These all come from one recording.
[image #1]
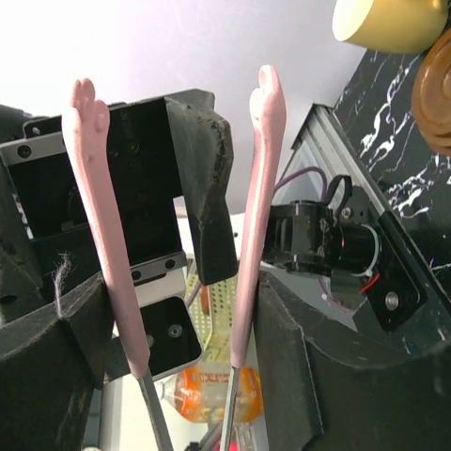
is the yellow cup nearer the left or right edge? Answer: right
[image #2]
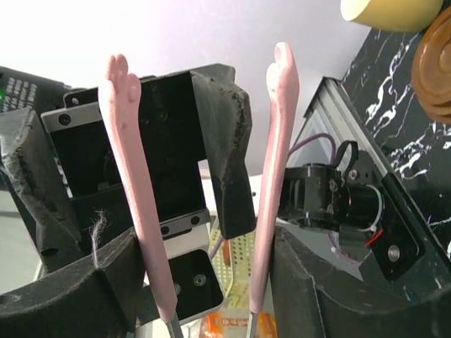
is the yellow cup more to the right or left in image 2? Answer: right
